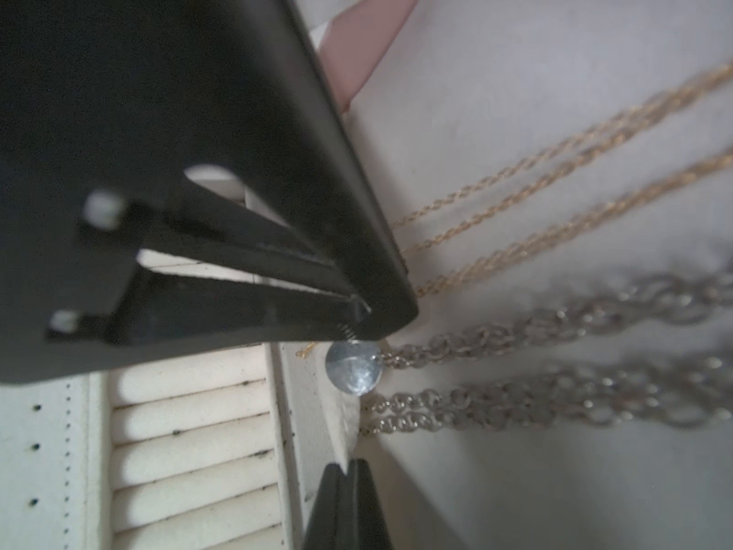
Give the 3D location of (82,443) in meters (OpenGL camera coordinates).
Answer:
(-0.153, -0.084, -0.147)

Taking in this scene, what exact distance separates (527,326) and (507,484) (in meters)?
0.04

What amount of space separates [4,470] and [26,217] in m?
0.20

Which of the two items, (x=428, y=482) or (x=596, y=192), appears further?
(x=428, y=482)

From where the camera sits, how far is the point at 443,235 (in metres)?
0.09

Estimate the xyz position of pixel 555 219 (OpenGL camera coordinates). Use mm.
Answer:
(39, 11, -69)

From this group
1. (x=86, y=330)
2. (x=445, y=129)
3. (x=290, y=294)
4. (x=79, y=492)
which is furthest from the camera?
(x=79, y=492)

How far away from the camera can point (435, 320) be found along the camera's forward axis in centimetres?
9.3

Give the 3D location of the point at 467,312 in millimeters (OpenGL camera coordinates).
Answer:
(27, -10, -86)

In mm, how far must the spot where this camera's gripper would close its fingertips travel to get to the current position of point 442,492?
30

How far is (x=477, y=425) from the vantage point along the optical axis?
8.0 centimetres

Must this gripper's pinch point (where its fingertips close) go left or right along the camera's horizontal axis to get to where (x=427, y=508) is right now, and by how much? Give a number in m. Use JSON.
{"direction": "right", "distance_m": 0.025}

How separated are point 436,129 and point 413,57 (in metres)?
0.02

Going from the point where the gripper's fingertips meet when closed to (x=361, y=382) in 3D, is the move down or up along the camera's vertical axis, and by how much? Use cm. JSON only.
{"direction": "up", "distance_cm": 2.6}

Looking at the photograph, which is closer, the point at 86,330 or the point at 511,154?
the point at 86,330

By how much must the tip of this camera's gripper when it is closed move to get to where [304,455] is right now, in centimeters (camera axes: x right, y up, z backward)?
(-1.5, -0.8, -1.9)

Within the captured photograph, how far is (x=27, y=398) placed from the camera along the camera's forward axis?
0.485 ft

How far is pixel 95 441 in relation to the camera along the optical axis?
144 mm

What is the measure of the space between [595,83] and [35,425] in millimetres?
259

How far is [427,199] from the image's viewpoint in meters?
0.10

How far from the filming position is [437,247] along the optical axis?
0.318ft

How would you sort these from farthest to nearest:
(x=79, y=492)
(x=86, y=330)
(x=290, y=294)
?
1. (x=79, y=492)
2. (x=290, y=294)
3. (x=86, y=330)

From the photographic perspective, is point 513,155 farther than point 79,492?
No

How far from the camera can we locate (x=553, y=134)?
0.07m

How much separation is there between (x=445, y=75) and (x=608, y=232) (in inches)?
2.24

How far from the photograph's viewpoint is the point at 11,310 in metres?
0.04

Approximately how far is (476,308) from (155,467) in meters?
0.18
